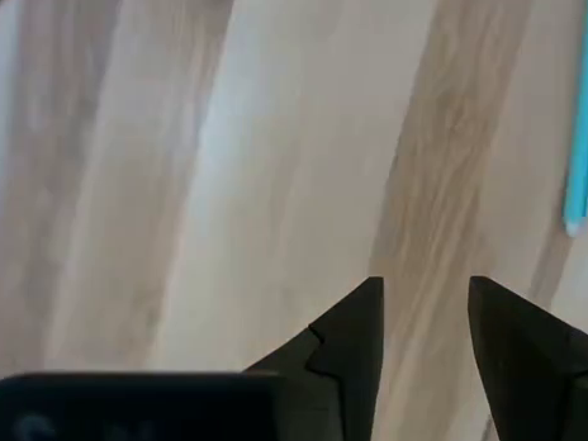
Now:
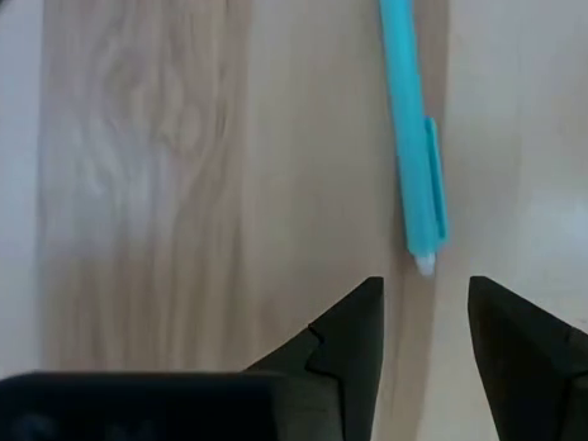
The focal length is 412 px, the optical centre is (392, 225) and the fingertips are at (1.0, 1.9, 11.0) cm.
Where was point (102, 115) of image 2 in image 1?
[431, 117]
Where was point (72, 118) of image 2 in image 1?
[419, 116]
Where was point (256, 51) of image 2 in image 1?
[509, 97]
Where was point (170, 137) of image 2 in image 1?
[458, 132]
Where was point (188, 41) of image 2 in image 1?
[478, 88]
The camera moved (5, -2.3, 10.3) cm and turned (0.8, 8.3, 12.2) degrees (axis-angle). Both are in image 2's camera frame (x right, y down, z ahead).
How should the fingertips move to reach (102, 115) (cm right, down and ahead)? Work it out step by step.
Same point in image 1: (431, 117)
Lens distortion: small
Without the rotation = (431, 117) rotated by (-0.8, -8.3, -12.2) degrees = (349, 124)
Shift in x = 349 − 102 = 247 px
Pixels from centre = 349 − 392 = -43 px
Depth = (focal length × move right − pixels from centre × move ahead) ÷ shift = (412 × 5 − (-43) × 10.3) ÷ 247 = (2060 − (-442.9)) ÷ 247 = 2502.9 ÷ 247 = 10.1 cm
Right of the camera = (x − centre x) × depth ÷ focal length = (102 − 392) × 10.1 ÷ 412 = -7.1 cm
Down from the camera = (y − centre y) × depth ÷ focal length = (115 − 225) × 10.1 ÷ 412 = -2.7 cm
From the fingertips = (right, down, depth) − fingertips = (-7.1, -2.7, 10.1) − (1.0, 1.9, 11.0) = (-8.1, -4.6, -0.9) cm
Is that point where the fingertips would close? no
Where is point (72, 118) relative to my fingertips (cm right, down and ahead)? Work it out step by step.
Same point in image 1: (419, 116)
Lens distortion: small
Without the rotation = (419, 116) rotated by (-0.8, -8.3, -12.2) degrees = (337, 125)
Shift in x = 337 − 72 = 265 px
Pixels from centre = 337 − 392 = -55 px
Depth = (focal length × move right − pixels from centre × move ahead) ÷ shift = (412 × 5 − (-55) × 10.3) ÷ 265 = (2060 − (-566.5)) ÷ 265 = 2626.5 ÷ 265 = 9.9 cm
Right of the camera = (x − centre x) × depth ÷ focal length = (72 − 392) × 9.9 ÷ 412 = -7.7 cm
Down from the camera = (y − centre y) × depth ÷ focal length = (118 − 225) × 9.9 ÷ 412 = -2.6 cm
From the fingertips = (right, down, depth) − fingertips = (-7.7, -2.6, 9.9) − (1.0, 1.9, 11.0) = (-8.7, -4.5, -1.1) cm
Is that point where the fingertips would close? no
